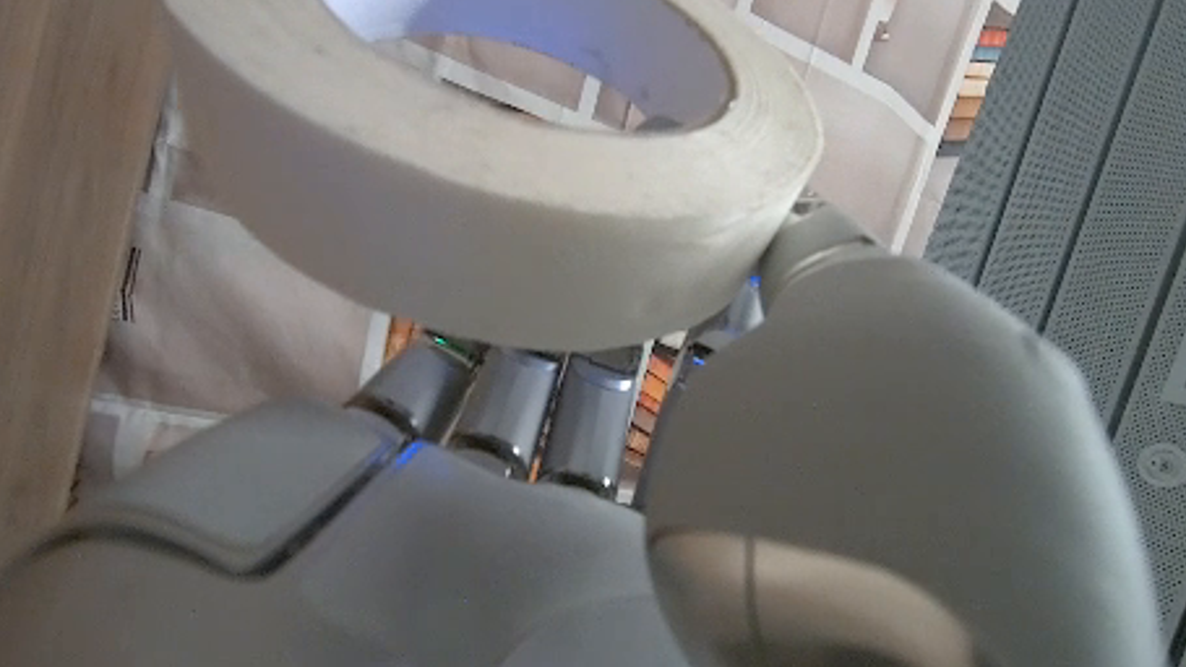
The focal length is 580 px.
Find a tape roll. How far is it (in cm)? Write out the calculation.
Position in the image: (538, 235)
Edge pixels: (169, 10), (780, 220)
Size in the image = √((780 − 169)² + (220 − 10)²) = 646 px
Actual size ≈ 8.6 cm
Distance = focal length × actual size ÷ size in the image = 580 × 8.6 ÷ 646 = 7.7 cm
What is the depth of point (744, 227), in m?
0.084
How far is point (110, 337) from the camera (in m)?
0.532
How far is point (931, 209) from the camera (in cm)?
76.4
